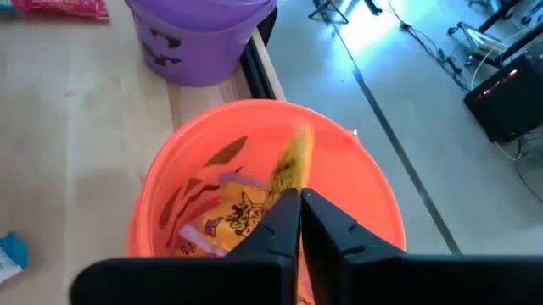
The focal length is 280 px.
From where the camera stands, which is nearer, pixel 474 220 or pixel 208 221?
pixel 208 221

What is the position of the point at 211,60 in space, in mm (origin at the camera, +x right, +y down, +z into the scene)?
(-67, -94, 282)

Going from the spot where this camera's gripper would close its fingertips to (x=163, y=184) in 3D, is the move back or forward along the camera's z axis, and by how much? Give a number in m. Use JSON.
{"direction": "forward", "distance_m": 0.032}

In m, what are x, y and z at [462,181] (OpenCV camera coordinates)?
(1.207, 0.190, 1.783)

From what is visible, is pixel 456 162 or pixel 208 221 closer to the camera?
pixel 208 221

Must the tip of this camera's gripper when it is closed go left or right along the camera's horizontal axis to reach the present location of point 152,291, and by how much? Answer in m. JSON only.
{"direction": "left", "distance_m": 0.027}

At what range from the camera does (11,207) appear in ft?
0.65

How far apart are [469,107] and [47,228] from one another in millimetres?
2807

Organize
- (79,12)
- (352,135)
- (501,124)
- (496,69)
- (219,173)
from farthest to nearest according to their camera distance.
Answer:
(496,69)
(501,124)
(79,12)
(219,173)
(352,135)

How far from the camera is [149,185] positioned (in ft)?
0.41

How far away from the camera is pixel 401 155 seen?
170.9 centimetres

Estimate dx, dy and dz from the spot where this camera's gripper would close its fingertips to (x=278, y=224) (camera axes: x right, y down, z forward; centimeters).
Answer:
(-1.0, 0.1, -3.6)

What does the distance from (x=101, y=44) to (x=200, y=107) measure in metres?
0.13

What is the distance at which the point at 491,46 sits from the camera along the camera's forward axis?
2698mm

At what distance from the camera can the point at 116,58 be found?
0.29 m

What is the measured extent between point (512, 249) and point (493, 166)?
628 mm

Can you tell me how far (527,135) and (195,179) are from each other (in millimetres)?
2975

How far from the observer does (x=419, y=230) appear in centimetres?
145.2

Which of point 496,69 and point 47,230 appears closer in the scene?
point 47,230

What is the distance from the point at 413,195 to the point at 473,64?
1914 mm

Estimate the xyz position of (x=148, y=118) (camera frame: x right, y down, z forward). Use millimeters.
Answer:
(-127, -34, 272)

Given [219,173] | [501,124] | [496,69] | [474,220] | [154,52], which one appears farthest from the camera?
[496,69]

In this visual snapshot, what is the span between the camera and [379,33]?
95.61 inches

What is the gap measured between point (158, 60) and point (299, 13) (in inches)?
83.53

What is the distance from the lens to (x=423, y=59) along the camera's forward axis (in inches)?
97.22

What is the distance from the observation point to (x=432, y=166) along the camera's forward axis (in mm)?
1753

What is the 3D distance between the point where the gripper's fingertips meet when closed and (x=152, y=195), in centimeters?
7.0
